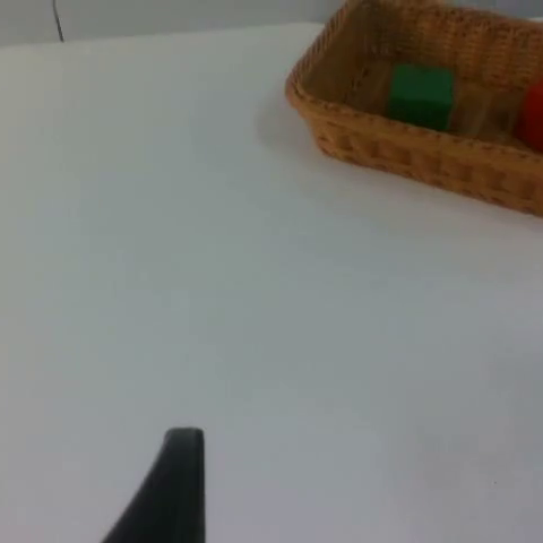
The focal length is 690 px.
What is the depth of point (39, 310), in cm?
50.8
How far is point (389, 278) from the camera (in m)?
0.52
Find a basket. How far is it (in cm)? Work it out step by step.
Location: (415, 153)
Endpoints: (295, 66), (527, 116)
Span in the image = √((527 − 295)² + (116 − 66)²) = 237 px
Actual span ≈ 19.4 cm
Depth = focal length × actual span / span in the image = 690 × 19.4 / 237 = 56.5 cm
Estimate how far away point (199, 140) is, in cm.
62.8
